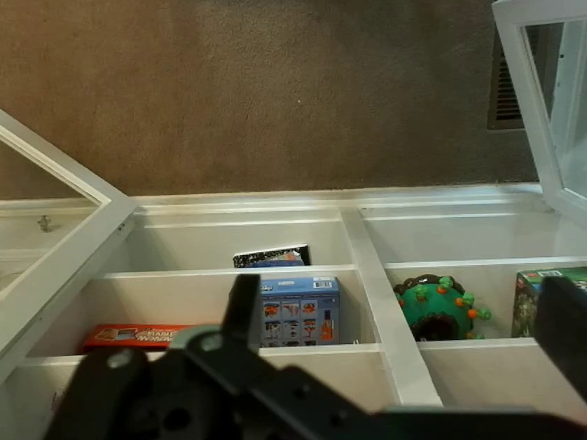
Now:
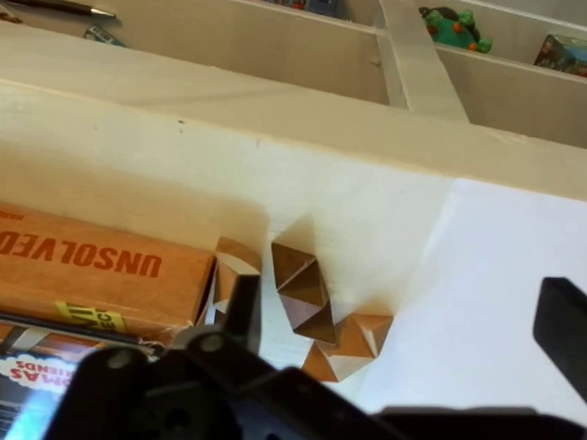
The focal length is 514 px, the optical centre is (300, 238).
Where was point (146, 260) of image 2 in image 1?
out of view
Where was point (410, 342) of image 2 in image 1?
out of view
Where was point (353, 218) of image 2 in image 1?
out of view
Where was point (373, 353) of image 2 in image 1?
out of view
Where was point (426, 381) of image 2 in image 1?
out of view
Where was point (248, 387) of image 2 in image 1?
on the gripper
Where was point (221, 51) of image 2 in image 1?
hidden
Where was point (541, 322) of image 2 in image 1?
on the gripper
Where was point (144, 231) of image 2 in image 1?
out of view
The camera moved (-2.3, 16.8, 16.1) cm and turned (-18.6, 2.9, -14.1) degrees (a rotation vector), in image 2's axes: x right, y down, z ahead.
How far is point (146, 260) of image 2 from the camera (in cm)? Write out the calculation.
Same point in image 1: out of view, so can't triangulate
Estimated depth ≈ 25.2 cm
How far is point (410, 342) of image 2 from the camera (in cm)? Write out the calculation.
Same point in image 1: out of view, so can't triangulate
Estimated depth ≈ 31.2 cm
